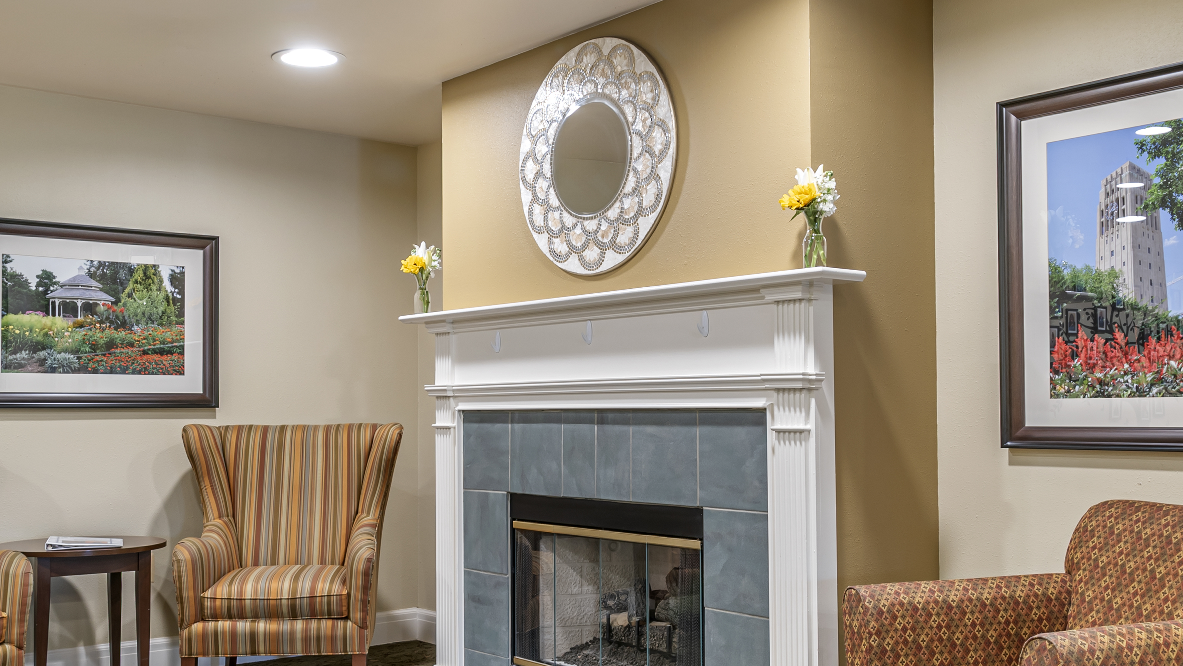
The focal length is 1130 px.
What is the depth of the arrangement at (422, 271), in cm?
460.0
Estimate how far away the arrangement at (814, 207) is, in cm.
316.5
